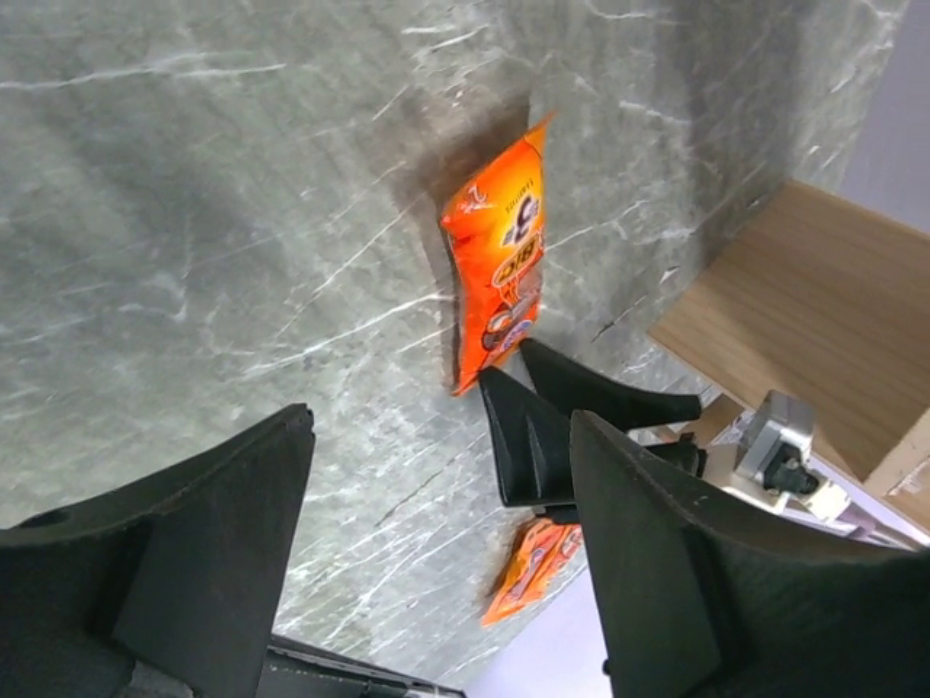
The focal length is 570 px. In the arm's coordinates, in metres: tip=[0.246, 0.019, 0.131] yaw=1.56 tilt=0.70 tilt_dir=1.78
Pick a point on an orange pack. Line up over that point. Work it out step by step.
Orange pack: pixel (496, 217)
Where the gripper would land: (246, 229)
Offset right in the image ~ 0.091 m
Offset up in the image ~ -0.007 m, after correcting for the viewing angle (in raw pixels, the point is above the landing spot)
Image right, in the arm's axes = (cos(yaw), sin(yaw)) = (cos(1.56), sin(1.56)) = (0.011, 1.000)
Image up, in the arm's axes = (-sin(yaw), cos(yaw)) = (-1.000, 0.011)
Move = offset right * image right + offset up * image up = 0.091 * (0.011, 1.000) + (-0.007) * (-1.000, 0.011) = (0.008, 0.091) m
Goal = tip + move = (0.246, 0.019) + (0.008, 0.091) = (0.254, 0.110) m
Length of the move = sqrt(0.008**2 + 0.091**2) = 0.091 m
Lined up before the move (within 0.02 m)? 0.091 >= 0.02, so no
